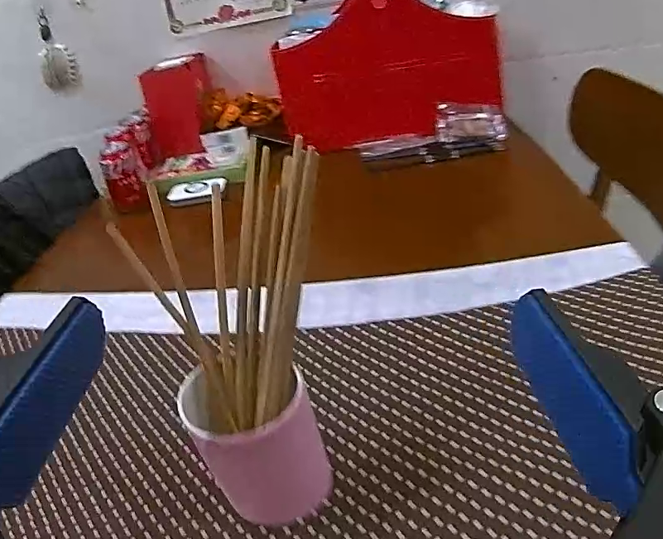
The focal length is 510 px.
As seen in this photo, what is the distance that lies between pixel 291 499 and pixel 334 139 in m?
0.71

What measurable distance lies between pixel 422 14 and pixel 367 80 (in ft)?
0.50

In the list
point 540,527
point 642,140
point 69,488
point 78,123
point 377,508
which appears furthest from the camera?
point 78,123

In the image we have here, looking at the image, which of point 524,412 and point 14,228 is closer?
point 524,412

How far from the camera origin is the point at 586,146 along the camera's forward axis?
2.886 feet

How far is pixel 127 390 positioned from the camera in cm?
46.6

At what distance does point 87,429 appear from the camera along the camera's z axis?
42.5 cm

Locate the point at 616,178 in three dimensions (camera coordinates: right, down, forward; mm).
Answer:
(509, -137, 802)

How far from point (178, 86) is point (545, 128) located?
81.5cm

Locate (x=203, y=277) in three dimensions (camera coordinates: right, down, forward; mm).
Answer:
(-159, 13, 626)

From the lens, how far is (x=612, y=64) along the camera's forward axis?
98.5cm

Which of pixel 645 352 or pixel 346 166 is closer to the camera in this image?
pixel 645 352

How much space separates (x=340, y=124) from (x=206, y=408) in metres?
0.68

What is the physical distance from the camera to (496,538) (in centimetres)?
29.2

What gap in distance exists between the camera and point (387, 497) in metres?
0.34

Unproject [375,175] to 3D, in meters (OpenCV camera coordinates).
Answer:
(0.070, -0.147, 0.799)

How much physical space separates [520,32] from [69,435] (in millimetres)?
1073

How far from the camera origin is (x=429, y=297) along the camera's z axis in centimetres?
51.6

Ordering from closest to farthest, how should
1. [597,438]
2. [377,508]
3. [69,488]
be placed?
[597,438]
[377,508]
[69,488]

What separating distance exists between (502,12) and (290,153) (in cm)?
54.3

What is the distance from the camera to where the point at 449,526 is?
31.0 cm

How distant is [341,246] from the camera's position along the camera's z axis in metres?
0.64

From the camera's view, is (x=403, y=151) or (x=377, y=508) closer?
(x=377, y=508)
